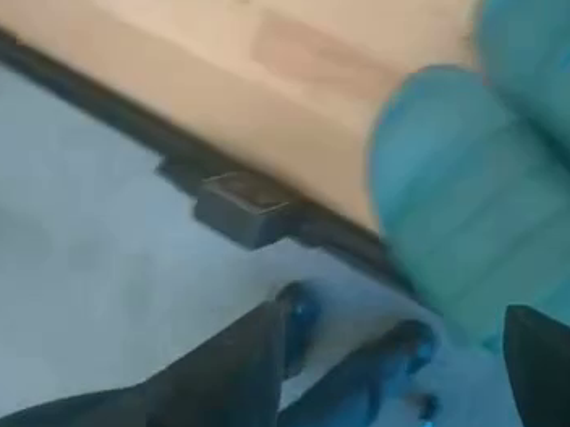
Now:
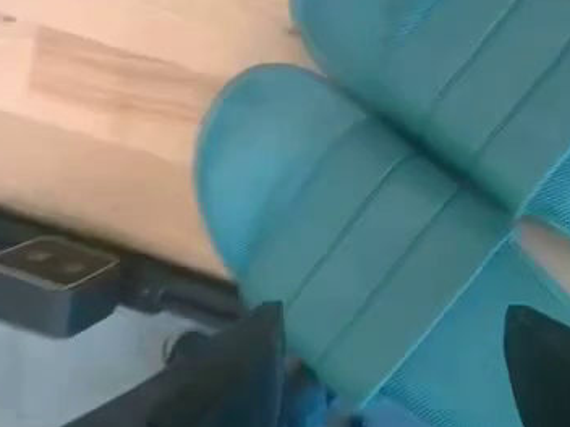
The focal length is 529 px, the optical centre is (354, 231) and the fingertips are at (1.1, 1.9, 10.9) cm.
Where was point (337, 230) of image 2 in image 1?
[475, 207]
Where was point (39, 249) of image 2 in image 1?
[237, 180]
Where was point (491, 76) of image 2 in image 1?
out of view
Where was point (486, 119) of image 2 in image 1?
out of view
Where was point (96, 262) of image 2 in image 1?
[277, 199]
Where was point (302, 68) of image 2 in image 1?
[471, 73]
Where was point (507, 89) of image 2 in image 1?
out of view
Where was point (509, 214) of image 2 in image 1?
out of view
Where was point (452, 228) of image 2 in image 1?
out of view
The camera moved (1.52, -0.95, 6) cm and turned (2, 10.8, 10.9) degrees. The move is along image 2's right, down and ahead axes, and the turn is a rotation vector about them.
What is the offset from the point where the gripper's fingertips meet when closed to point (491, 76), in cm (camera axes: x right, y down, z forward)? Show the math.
Same point in image 1: out of view, so can't triangulate
Depth ≈ 19.5 cm
Right of the camera = (x - centre x) · depth / focal length = (491 - 354) · 19.5 / 529 = 5.1 cm
Down from the camera = (y - centre y) · depth / focal length = (76 - 231) · 19.5 / 529 = -5.7 cm
From the fingertips = (right, down, depth) - fingertips = (5.1, -5.7, 19.5) - (1.1, 1.9, 10.9) = (4.0, -7.6, 8.6) cm
Is that point where the fingertips would close? no
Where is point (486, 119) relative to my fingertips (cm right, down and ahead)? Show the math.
Same point in image 1: out of view, so can't triangulate
Depth ≈ 19.5 cm
Right of the camera = (x - centre x) · depth / focal length = (486 - 354) · 19.5 / 529 = 4.9 cm
Down from the camera = (y - centre y) · depth / focal length = (119 - 231) · 19.5 / 529 = -4.1 cm
From the fingertips = (right, down, depth) - fingertips = (4.9, -4.1, 19.5) - (1.1, 1.9, 10.9) = (3.8, -6.0, 8.6) cm
Is that point where the fingertips would close? no
